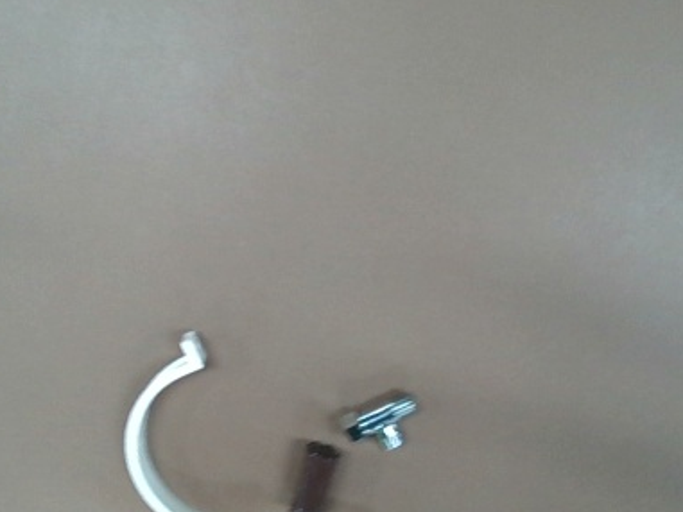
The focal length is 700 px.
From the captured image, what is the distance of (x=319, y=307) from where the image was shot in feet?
1.839

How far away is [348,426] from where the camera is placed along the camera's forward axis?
1.804ft

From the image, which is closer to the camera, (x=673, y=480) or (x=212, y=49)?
(x=212, y=49)

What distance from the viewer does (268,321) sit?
22.14 inches

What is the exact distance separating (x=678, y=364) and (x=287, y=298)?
32.4 cm

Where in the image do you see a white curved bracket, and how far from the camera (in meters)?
[138, 460], 0.557 meters

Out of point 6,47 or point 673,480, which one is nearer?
point 6,47

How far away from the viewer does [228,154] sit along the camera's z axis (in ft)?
1.792

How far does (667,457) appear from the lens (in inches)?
22.67

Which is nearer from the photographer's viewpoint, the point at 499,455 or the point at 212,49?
the point at 212,49

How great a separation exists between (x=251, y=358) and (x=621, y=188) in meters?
0.321

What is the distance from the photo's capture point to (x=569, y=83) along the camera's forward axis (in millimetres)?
539

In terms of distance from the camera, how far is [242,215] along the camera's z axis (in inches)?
21.72

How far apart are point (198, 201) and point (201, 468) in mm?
226

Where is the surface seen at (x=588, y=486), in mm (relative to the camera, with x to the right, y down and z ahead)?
(211, 197, 579)

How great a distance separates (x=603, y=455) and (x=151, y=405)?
1.256 ft

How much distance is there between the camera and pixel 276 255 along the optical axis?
55.6cm

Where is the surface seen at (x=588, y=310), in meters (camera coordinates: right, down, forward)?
(0.199, 0.045, 0.561)
